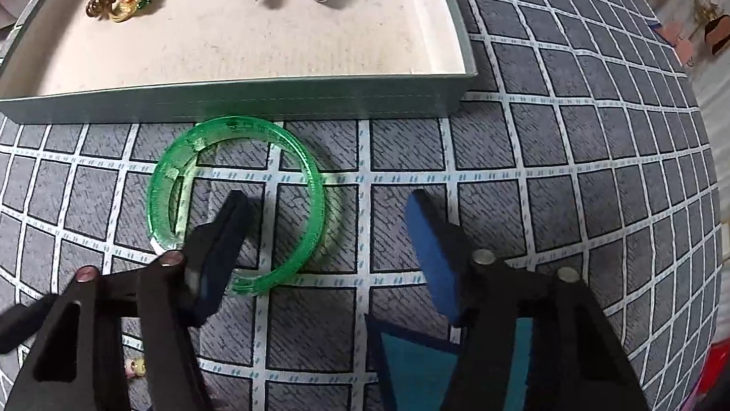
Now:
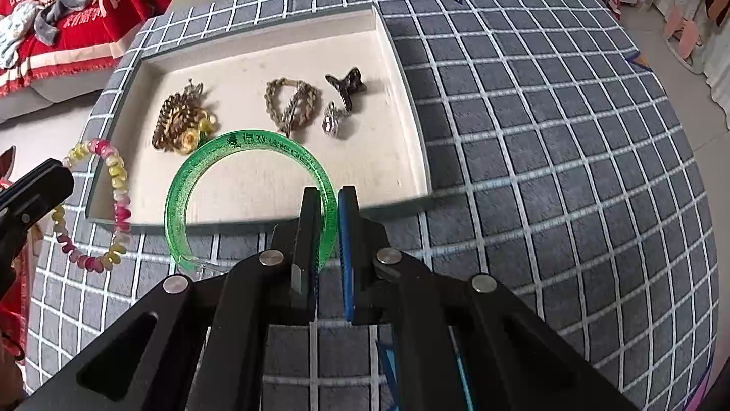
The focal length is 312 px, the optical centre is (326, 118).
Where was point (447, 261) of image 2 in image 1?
[479, 193]
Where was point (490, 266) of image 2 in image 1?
[532, 209]
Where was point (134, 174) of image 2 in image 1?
[56, 48]
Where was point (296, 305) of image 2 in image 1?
on the gripper
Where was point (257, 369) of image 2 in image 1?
on the gripper
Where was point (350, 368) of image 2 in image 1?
[320, 358]
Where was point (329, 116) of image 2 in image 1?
out of view
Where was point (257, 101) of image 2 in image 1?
out of view
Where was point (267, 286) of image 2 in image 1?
on the gripper
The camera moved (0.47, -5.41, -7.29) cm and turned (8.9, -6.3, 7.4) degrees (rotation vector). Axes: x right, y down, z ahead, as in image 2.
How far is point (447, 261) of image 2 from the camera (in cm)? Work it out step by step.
Match in image 1: (479, 193)
Lens distortion: too large to triangulate
Depth ≈ 18.3 cm
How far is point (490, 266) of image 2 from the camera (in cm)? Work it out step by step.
Match in image 1: (532, 209)
Lens distortion: too large to triangulate
Depth ≈ 17.4 cm
